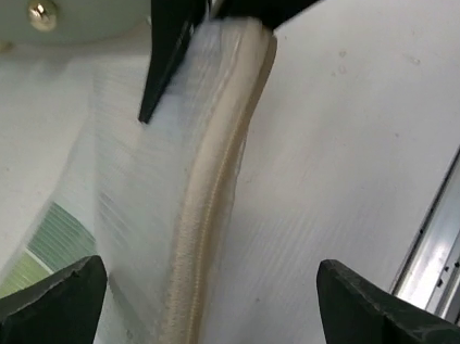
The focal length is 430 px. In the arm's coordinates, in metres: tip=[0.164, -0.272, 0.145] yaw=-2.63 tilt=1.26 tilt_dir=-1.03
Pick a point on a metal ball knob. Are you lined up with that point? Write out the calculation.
Metal ball knob: at (42, 12)
Spot straight below the gripper: (209, 267)
Gap right in the image ≈ -0.134 m
Gap up in the image ≈ 0.211 m
Image right, in the arm's axes = (cos(yaw), sin(yaw)) = (cos(-2.63), sin(-2.63)) = (-0.872, -0.490)
Image up, in the arm's axes = (-sin(yaw), cos(yaw)) = (0.490, -0.872)
Move = gap right * image right + gap up * image up = -0.134 * (-0.872, -0.490) + 0.211 * (0.490, -0.872) = (0.220, -0.118) m
New position = tip + move = (0.164, -0.272) + (0.220, -0.118) = (0.384, -0.390) m
Distance to move = sqrt(0.220^2 + (-0.118)^2) = 0.250 m
Lined up (within 0.02 m)? 0.250 >= 0.02, so no
